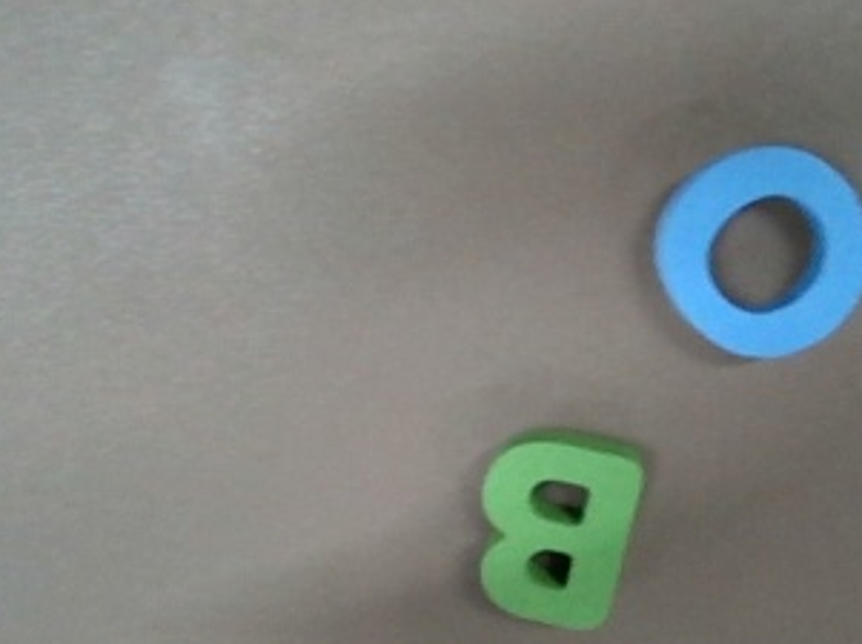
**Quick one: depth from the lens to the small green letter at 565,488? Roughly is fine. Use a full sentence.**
Measured from the camera, the small green letter at 565,488 is 19 cm away.

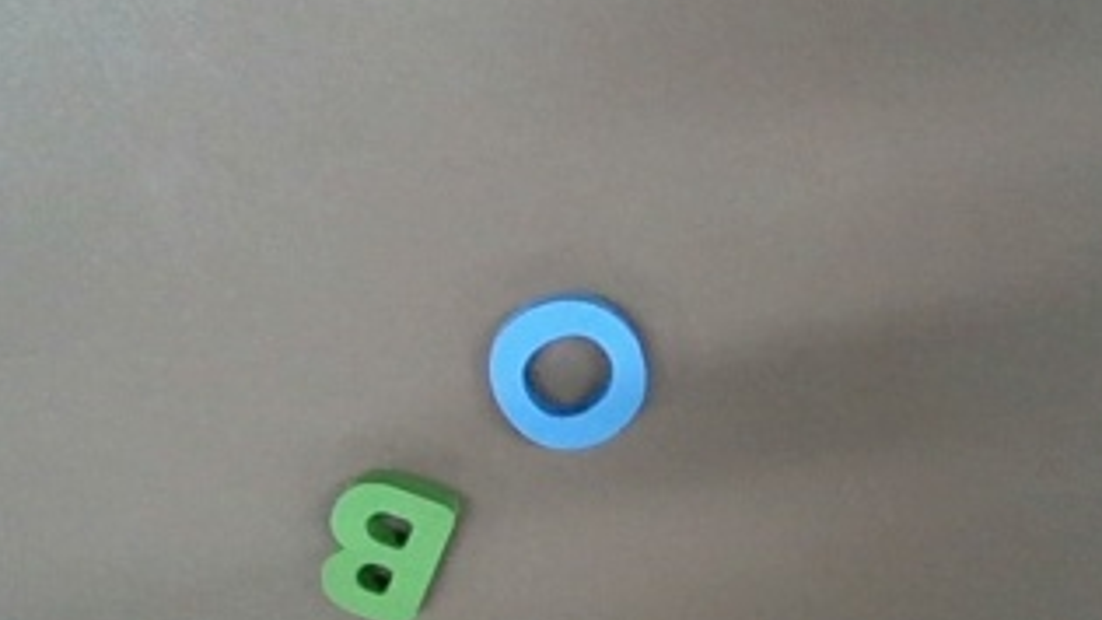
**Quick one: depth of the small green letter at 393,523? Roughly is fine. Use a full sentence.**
Measured from the camera, the small green letter at 393,523 is 30 cm away.

